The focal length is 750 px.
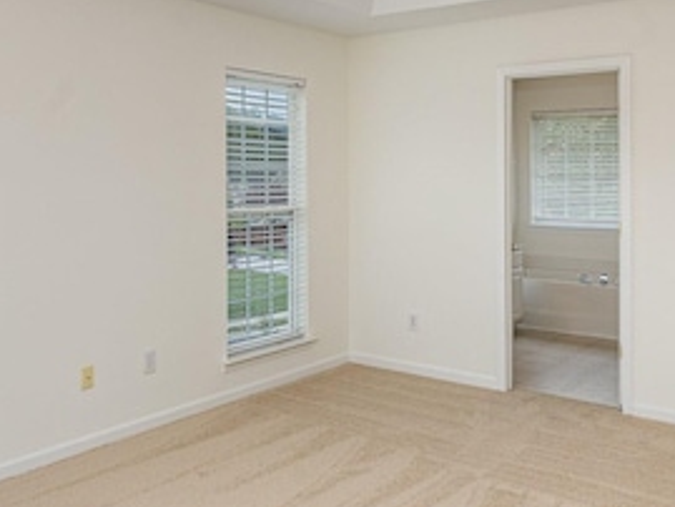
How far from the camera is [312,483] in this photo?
11.3 feet

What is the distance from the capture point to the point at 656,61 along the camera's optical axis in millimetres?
4248

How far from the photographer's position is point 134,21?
12.5ft

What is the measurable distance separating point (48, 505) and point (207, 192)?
1.91 m

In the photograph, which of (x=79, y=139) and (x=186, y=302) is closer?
(x=79, y=139)

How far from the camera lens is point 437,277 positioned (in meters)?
5.19

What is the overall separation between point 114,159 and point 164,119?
409mm

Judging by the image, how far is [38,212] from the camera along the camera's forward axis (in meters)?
3.46

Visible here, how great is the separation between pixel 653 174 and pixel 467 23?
150 cm

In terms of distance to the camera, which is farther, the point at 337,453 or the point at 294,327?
the point at 294,327

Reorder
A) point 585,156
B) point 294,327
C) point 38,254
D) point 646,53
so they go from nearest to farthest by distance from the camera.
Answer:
point 38,254, point 646,53, point 294,327, point 585,156

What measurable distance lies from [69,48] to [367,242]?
265 cm

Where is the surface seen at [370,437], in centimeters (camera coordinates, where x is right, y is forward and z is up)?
(16, 404, -96)

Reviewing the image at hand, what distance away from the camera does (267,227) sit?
4.89 metres

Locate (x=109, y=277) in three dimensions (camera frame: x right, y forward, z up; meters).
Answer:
(-1.19, 3.82, -0.12)

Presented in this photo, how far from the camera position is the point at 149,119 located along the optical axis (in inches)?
156

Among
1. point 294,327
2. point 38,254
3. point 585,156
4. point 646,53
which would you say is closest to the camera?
point 38,254

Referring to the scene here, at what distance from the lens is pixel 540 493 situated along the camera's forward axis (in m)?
3.40

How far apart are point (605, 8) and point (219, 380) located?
316cm

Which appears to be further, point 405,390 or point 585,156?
point 585,156

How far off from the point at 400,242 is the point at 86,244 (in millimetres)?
2359

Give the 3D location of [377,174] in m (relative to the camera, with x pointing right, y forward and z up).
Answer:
(0.28, 5.37, 0.58)

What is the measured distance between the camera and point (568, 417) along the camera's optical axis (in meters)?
4.44
